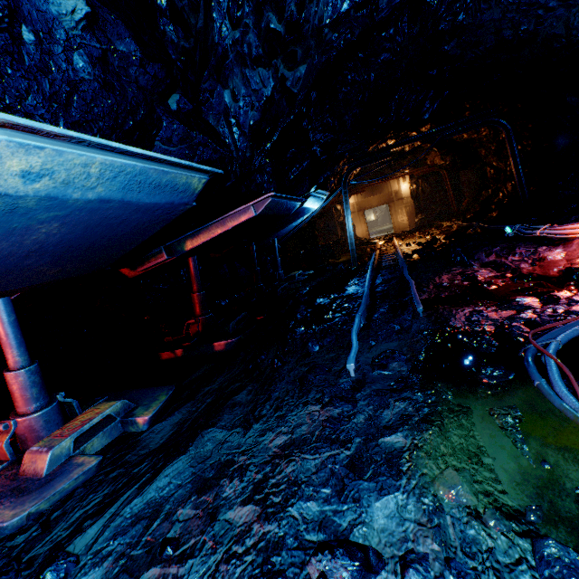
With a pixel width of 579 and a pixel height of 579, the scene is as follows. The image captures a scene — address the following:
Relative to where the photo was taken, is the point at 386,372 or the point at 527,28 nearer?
the point at 386,372

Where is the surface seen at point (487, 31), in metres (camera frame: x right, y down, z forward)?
(3.64, -4.76, 5.33)

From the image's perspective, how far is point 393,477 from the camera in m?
1.73

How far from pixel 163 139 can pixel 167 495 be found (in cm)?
275

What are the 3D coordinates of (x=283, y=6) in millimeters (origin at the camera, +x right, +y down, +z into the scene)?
(-46, -2235, 2289)

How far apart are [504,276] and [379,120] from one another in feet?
16.8

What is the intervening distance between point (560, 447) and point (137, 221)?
336 cm

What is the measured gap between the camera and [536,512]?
1.39 m

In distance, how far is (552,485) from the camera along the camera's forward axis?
1.51 meters

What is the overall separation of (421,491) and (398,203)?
21.8 meters

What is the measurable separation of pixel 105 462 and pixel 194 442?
0.82 metres

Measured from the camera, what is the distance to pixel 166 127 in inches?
96.0

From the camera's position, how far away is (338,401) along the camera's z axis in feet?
8.42

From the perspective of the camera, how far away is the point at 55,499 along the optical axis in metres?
2.16

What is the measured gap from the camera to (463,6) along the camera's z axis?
15.7 ft

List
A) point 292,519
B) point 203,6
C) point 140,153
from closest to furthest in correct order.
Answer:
1. point 292,519
2. point 140,153
3. point 203,6

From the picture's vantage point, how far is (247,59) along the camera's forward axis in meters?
2.66

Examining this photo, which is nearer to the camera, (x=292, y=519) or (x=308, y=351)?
(x=292, y=519)

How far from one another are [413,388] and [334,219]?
18895 mm

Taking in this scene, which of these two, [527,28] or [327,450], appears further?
[527,28]

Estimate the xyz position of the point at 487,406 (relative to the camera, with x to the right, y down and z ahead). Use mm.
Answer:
(1484, 880, 2174)

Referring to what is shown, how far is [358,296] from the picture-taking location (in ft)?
19.8

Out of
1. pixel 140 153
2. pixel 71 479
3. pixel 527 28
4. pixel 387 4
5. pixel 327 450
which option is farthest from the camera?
pixel 527 28
